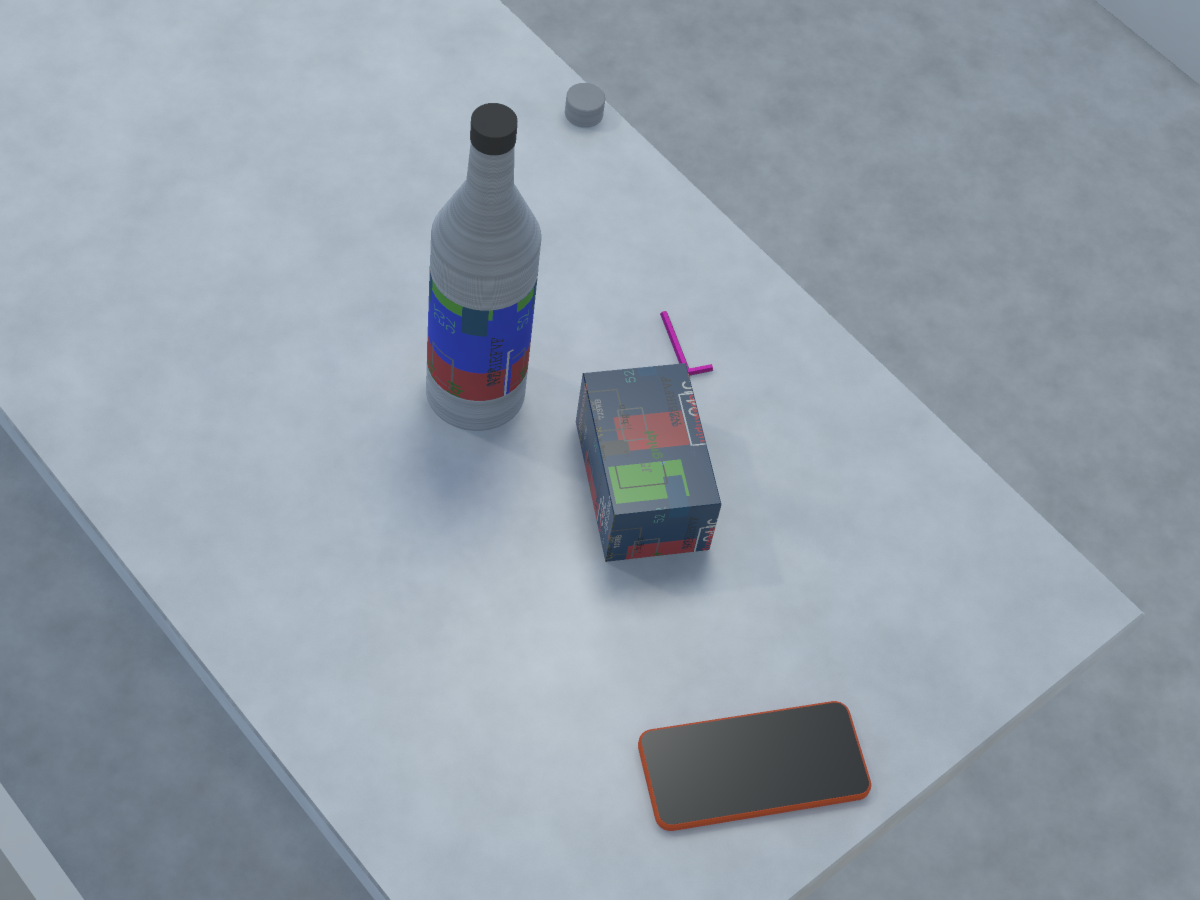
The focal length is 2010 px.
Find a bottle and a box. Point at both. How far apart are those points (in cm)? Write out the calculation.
Bottle: pixel (482, 284), depth ~ 136.8 cm
Box: pixel (647, 462), depth ~ 143.8 cm
Difference across the image ~ 16.6 cm
Depth difference = 143.8 - 136.8 = 7.0 cm
Straight-line distance = sqrt(difference across the image**2 + depth difference**2) = sqrt(16.6**2 + 7.0**2) = 18.0 cm
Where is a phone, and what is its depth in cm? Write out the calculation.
Position in the image: (753, 765)
Opposite edges: (646, 782), (860, 747)
Apparent size = sqrt((860 - 646)**2 + (782 - 747)**2) = 217 px
Real size ~ 15.2 cm
Distance = focal length * real size / apparent size = 2010 * 15.2 / 217 = 140.8 cm
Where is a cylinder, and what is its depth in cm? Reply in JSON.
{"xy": [584, 105], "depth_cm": 168.1}
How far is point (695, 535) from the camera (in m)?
1.456
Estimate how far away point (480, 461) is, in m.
1.503
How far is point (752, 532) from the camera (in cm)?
149.0
